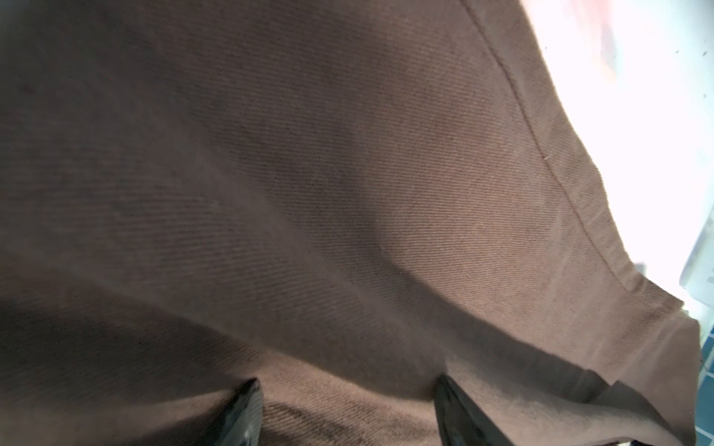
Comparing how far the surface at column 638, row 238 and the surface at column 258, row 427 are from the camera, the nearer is the surface at column 258, row 427.
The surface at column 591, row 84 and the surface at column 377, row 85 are 132 millimeters apart.
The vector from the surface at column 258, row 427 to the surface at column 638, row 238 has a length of 316 millimeters.
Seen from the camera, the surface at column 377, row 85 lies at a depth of 83 millimeters.
